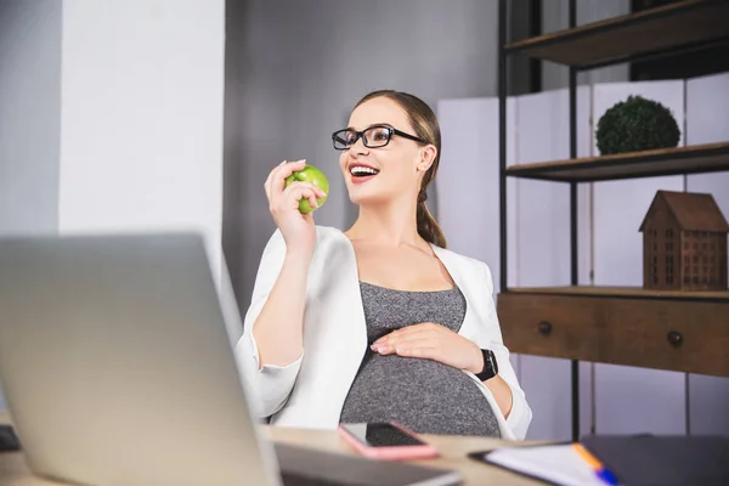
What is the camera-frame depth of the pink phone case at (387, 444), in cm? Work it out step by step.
Opposite edges: (338, 427), (437, 452)
Physical size across the line of sight: about 9.2 cm
Size in pixels = sqrt((437 - 338)^2 + (452 - 427)^2) = 102 px
Focal length: about 740 px
Depth = focal length * physical size / size in pixels = 740 * 9.2 / 102 = 66.7 cm
